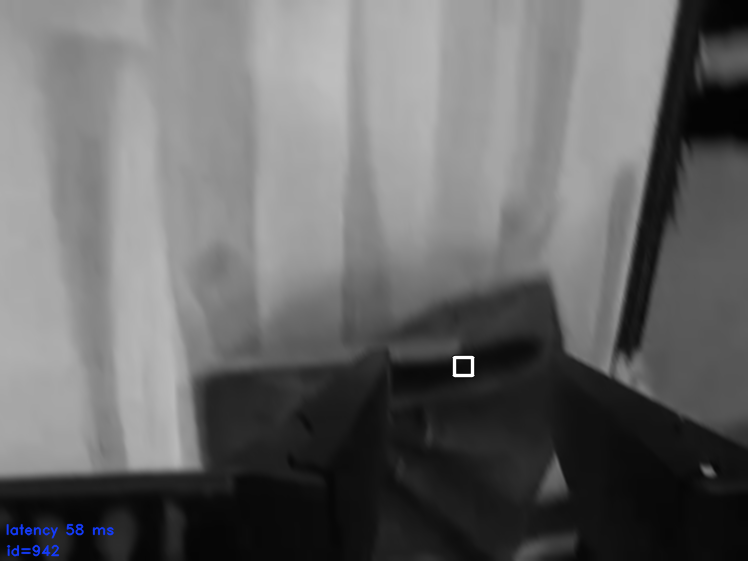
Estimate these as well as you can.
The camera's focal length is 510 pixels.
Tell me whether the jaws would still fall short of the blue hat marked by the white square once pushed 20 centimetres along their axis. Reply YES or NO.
NO.
